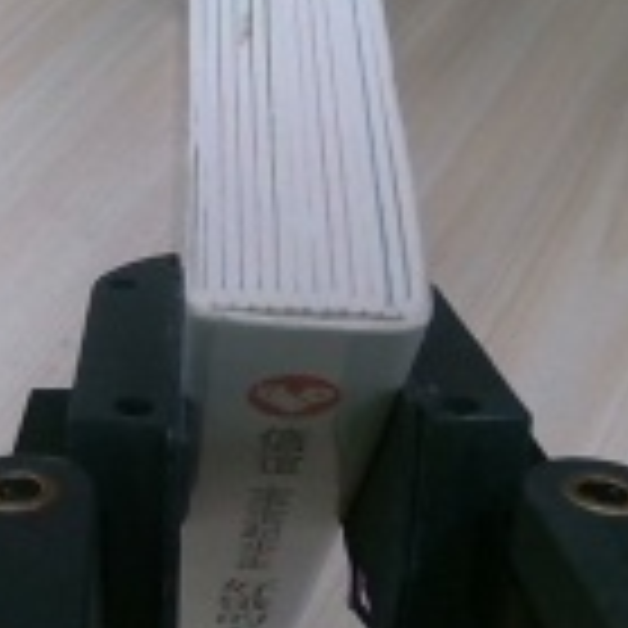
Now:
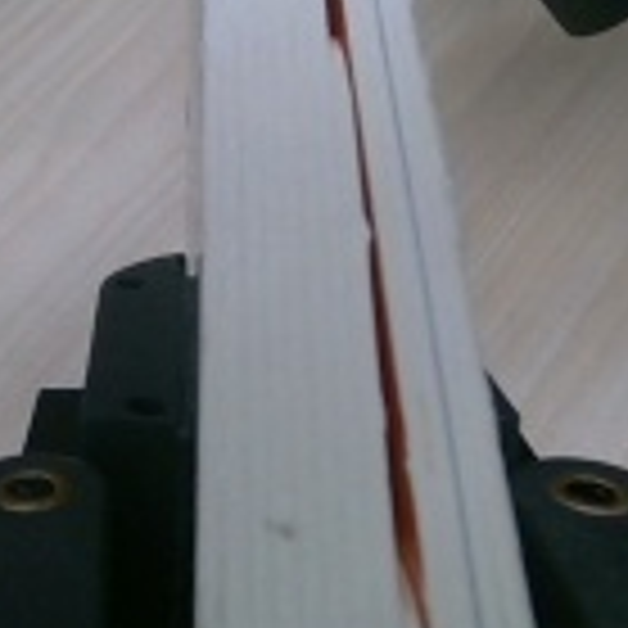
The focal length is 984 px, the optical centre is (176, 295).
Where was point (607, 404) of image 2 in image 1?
[503, 219]
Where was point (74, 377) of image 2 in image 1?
out of view
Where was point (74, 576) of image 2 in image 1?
on the gripper
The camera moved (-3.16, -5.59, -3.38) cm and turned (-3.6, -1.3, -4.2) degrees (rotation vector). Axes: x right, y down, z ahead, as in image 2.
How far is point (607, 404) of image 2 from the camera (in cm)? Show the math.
Same point in image 1: (503, 219)
Lens distortion: small
With the camera's turn undone = (503, 219) rotated by (3.6, 1.3, 4.2) degrees = (537, 181)
Shift in y = 181 - 404 = -223 px
Pixels from centre = 181 - 295 = -114 px
Depth = (focal length * move down - pixels from centre * move ahead) / shift = (984 * (-5.59) - (-114) * (-3.38)) / (-223) = (-5500.56 - 385.32) / (-223) = -5885.88 / (-223) = 26.4 cm
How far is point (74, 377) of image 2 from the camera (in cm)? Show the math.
Same point in image 1: out of view, so can't triangulate
Depth ≈ 26.5 cm
